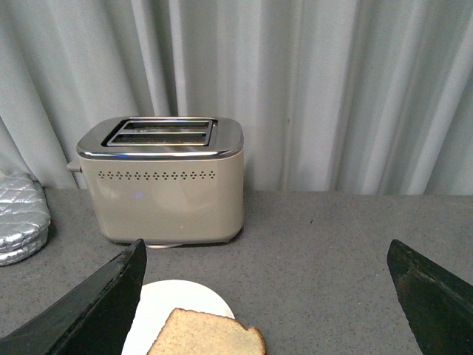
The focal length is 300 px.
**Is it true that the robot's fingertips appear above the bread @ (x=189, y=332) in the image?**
Yes.

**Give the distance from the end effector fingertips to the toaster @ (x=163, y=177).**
34.2 cm.

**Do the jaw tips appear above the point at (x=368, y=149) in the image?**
No.

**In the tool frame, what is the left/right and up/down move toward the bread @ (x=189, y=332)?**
6.5 cm to the left / 26.3 cm down.

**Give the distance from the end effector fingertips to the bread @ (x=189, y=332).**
30.4 cm.

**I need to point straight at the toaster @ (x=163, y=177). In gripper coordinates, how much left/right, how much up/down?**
11.4 cm to the left / 13.6 cm down.

